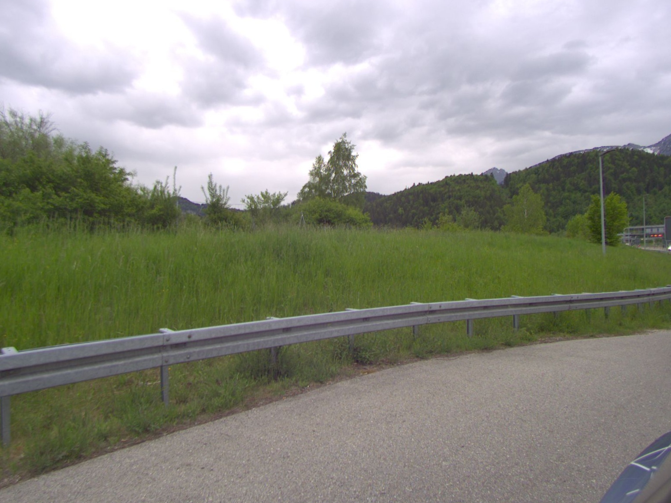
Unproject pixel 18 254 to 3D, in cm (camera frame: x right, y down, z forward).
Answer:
(-540, 5, 691)

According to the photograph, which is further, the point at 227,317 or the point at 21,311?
the point at 227,317

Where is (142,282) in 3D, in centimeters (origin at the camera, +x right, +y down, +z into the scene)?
(-324, 50, 698)

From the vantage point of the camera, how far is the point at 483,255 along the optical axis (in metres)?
15.3

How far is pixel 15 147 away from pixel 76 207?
298 cm

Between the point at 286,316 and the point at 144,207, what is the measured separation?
933cm

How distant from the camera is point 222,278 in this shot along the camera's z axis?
8118 mm

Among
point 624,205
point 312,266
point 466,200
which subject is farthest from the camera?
point 624,205

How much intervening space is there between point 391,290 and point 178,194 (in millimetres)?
11704

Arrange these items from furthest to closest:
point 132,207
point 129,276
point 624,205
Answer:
point 624,205, point 132,207, point 129,276

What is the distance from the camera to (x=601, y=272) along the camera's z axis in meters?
16.4

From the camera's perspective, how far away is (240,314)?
7312mm

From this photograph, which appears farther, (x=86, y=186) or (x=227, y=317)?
(x=86, y=186)

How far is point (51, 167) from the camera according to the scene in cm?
1175

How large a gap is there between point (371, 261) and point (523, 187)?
58.3 m

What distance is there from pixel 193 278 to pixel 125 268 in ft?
3.94

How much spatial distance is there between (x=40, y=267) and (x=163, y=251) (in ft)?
7.34

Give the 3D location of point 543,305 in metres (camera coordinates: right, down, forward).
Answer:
(3.78, 0.95, 8.28)

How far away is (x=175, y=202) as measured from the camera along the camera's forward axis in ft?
51.6

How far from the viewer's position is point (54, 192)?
38.6 feet

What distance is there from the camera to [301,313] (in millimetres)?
8013

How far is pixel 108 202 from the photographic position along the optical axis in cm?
1222

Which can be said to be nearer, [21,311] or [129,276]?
[21,311]
